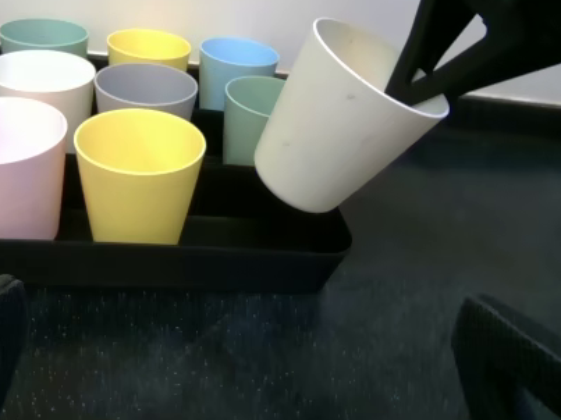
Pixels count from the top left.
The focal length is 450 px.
Which way, right or left, should the robot turn its wrist to bring the yellow cup located at x=138, y=145 to the middle of the picture? Format: JSON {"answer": "left"}
If the yellow cup located at x=138, y=145 were moved to exactly where the white cup located at x=340, y=131 is, would it look bigger in the photo? Format: JSON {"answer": "yes"}
Suppose the lens is sharp at the distance of the white cup located at x=340, y=131. Is the yellow cup located at x=138, y=145 blurry from being behind the focus or in front of the focus? Format: JSON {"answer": "behind the focus"}
If a text caption were centered exactly between the yellow cup located at x=138, y=145 and the white cup located at x=340, y=131, on which side of the caption would the yellow cup located at x=138, y=145 be: right or left? Format: JSON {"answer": "left"}
